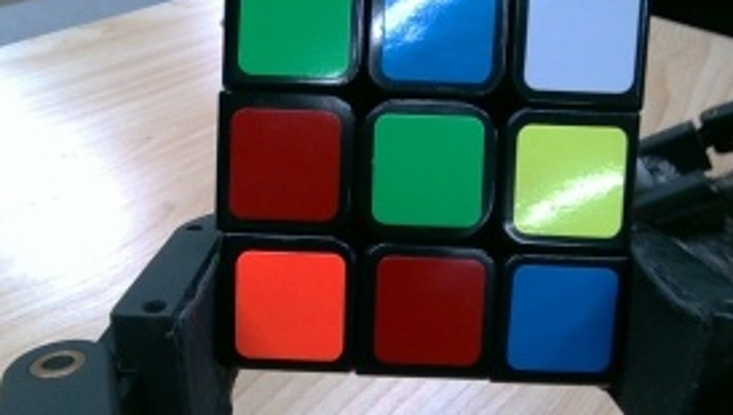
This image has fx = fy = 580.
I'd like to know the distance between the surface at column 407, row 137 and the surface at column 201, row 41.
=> about 0.379 m
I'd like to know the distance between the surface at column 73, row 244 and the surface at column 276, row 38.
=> about 0.203 m
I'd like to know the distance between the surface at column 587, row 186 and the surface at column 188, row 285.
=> about 0.059 m
